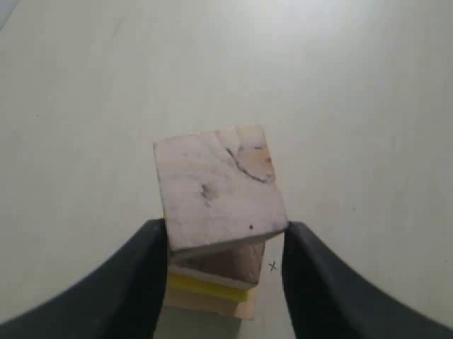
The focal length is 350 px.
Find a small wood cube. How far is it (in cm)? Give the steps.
Pixel: (222, 201)
Opposite edges: (162, 200), (274, 178)
Apparent span = √((274 - 162)² + (200 - 178)²) = 114 px
Real span ≈ 3.8 cm
Distance = focal length · real span / apparent span = 350 · 3.8 / 114 = 11.7 cm
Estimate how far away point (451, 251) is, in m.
0.35
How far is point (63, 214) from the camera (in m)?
0.34
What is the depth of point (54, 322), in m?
0.06
